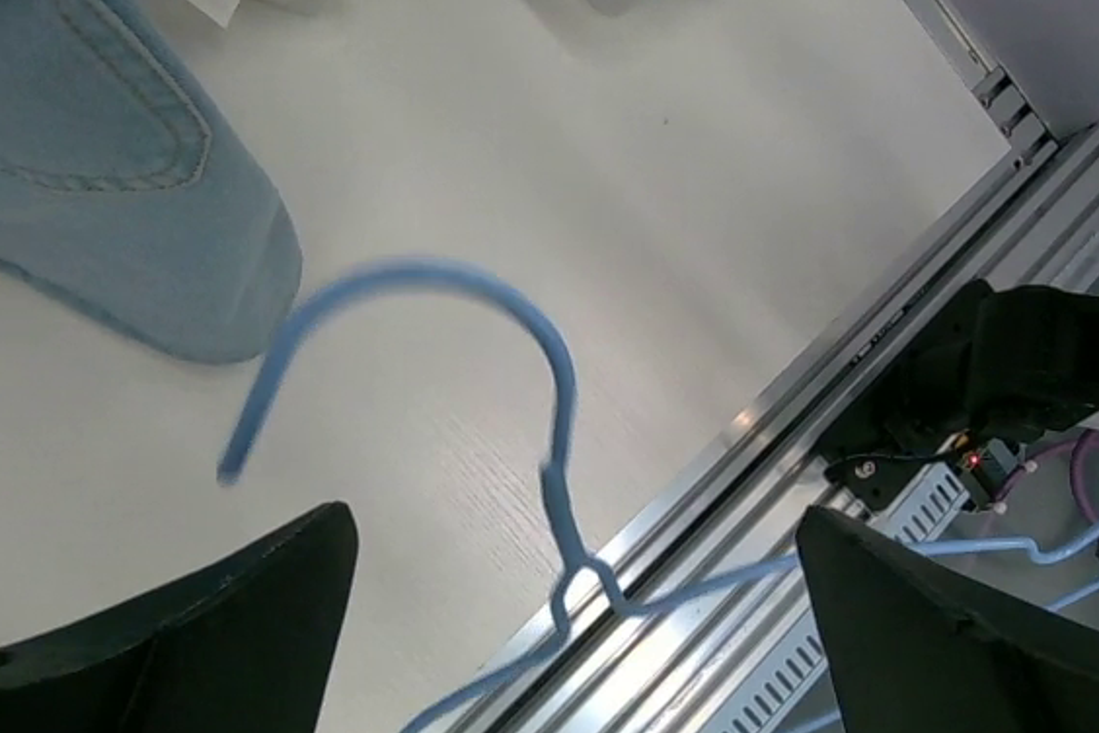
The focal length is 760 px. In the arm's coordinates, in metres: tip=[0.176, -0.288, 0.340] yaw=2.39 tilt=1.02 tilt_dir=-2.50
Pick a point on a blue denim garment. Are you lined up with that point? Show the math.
Blue denim garment: at (115, 193)
Spot straight below the gripper: (432, 517)
Error right in the image ≈ -0.126 m
Error up in the image ≈ 0.105 m
Image right, in the arm's axes = (cos(yaw), sin(yaw)) = (cos(2.39), sin(2.39)) = (-0.731, 0.683)
Image up, in the arm's axes = (-sin(yaw), cos(yaw)) = (-0.683, -0.731)
Move = error right × image right + error up × image up = -0.126 × (-0.731, 0.683) + 0.105 × (-0.683, -0.731) = (0.020, -0.163) m
New position = tip + move = (0.176, -0.288) + (0.020, -0.163) = (0.196, -0.451) m
Length of the move = √(0.020² + (-0.163)²) = 0.164 m
Lined up (within 0.02 m)? 0.164 ≥ 0.02, so no
